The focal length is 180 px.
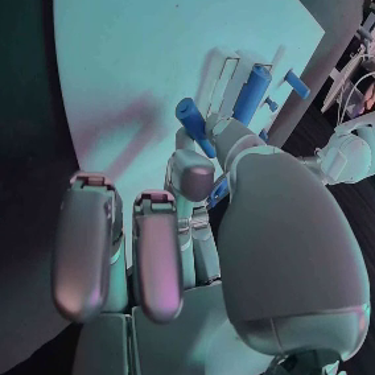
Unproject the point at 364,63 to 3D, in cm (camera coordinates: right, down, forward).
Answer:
(149.0, -88.1, 88.6)

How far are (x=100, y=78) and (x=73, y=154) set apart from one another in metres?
0.05

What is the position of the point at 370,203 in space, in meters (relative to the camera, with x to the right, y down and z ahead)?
(2.324, 0.202, 1.489)

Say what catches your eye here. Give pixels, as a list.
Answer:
- small blue peg (193,119)

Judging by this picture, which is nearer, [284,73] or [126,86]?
[126,86]

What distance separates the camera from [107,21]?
0.07m

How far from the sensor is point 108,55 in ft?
0.27

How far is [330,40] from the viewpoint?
0.26 meters

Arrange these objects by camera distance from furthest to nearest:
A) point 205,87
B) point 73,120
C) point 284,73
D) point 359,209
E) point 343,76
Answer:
point 359,209, point 343,76, point 284,73, point 205,87, point 73,120

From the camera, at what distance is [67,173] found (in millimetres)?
118

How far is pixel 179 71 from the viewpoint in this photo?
121 millimetres

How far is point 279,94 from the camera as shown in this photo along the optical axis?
267 mm

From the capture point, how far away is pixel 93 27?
2.66 inches

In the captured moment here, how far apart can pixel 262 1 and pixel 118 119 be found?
14.0 centimetres

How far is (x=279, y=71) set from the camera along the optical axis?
21.3 centimetres

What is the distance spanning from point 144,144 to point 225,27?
0.332ft

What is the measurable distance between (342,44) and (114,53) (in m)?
0.64

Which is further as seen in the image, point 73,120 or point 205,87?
point 205,87
